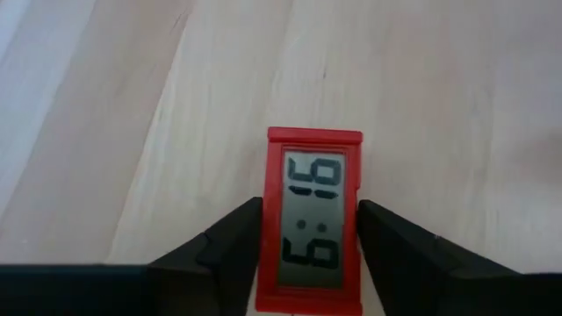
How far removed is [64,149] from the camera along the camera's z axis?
0.384 ft

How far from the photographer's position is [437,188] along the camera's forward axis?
109mm

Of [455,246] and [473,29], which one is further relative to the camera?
[473,29]

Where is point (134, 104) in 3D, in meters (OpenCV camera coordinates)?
(-0.064, -0.024, 0.121)

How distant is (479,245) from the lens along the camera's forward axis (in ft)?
0.34

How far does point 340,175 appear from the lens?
97 millimetres

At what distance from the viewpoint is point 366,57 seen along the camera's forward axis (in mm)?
122

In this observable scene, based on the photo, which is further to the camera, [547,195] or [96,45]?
[96,45]

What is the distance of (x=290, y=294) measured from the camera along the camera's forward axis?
9.0 cm

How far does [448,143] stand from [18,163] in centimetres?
17.6

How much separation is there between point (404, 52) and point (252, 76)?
66mm

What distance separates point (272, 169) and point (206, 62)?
60mm

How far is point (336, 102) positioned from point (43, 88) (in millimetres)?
128

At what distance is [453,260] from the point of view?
6.1 cm

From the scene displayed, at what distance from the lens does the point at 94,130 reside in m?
0.12

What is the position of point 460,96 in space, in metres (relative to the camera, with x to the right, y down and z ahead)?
(0.073, -0.027, 0.117)

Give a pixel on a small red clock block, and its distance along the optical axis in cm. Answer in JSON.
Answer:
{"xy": [313, 219], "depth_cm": 9.4}

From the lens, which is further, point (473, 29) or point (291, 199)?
point (473, 29)
